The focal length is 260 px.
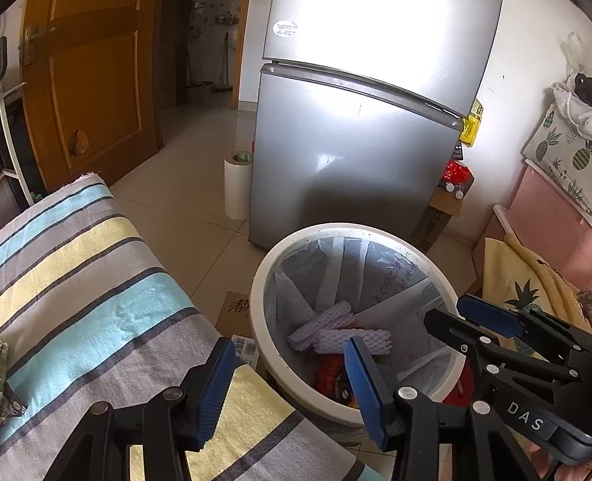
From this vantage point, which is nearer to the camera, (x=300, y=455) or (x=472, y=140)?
(x=300, y=455)

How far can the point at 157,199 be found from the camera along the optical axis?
1077 millimetres

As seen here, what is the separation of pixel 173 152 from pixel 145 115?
32.5 centimetres

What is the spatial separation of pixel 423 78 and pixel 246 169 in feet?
2.09

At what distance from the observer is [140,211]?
1.00 m

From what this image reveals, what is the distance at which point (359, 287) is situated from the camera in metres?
0.38

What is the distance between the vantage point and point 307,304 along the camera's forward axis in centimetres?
37.9

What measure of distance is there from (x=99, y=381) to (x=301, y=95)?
0.61 metres

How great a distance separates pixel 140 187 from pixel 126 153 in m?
0.26

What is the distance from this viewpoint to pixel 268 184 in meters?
0.72

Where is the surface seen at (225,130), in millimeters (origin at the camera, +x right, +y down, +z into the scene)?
(-516, -835, 1793)

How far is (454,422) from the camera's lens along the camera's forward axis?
0.182ft

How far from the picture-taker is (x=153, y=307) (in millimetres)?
164

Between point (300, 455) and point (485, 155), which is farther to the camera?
point (485, 155)

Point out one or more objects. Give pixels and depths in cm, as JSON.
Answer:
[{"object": "striped cloth", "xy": [82, 283], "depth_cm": 16.4}]

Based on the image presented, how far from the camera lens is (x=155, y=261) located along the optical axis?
203 mm

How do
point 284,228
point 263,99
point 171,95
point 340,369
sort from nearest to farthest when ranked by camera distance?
point 340,369 < point 263,99 < point 284,228 < point 171,95

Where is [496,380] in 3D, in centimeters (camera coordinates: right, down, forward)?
(8.6, 5.5, 7.4)
